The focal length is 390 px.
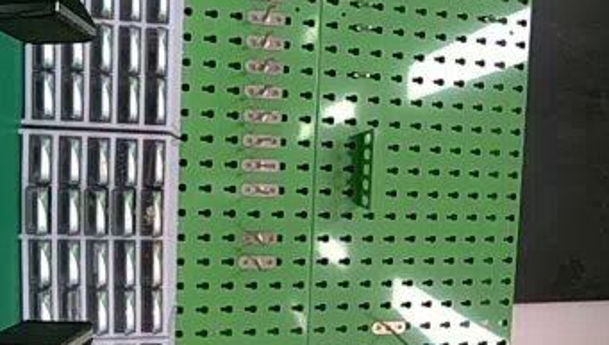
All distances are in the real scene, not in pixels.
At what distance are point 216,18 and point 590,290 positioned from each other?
1.167 meters

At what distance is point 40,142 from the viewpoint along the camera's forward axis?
562mm

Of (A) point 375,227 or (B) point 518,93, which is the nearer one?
(A) point 375,227

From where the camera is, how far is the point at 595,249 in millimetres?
1064

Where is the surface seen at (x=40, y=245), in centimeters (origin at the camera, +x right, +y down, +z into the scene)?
(-40.7, 11.3, 56.2)

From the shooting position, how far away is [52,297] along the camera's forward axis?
570 mm

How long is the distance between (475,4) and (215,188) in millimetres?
705

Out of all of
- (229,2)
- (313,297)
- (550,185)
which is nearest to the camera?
(229,2)

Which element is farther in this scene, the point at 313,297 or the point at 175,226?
the point at 313,297

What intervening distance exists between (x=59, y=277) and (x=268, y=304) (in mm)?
400

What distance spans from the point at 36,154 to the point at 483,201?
889 mm

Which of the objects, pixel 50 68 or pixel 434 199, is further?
pixel 434 199

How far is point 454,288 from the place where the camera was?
896 millimetres

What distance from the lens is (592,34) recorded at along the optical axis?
103.5 cm

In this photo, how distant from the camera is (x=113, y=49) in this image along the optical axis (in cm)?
58.6

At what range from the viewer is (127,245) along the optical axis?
0.592 m

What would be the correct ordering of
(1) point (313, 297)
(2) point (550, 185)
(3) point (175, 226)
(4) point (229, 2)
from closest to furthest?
(3) point (175, 226) → (4) point (229, 2) → (1) point (313, 297) → (2) point (550, 185)

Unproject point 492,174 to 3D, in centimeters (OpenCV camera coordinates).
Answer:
(43.0, 0.5, 91.3)

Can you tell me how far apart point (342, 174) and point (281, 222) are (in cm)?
16.5

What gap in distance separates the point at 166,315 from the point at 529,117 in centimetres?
96.0

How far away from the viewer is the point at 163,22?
60.1 centimetres

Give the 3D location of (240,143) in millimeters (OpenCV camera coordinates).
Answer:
(-132, -58, 782)

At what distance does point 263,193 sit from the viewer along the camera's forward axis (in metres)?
0.794
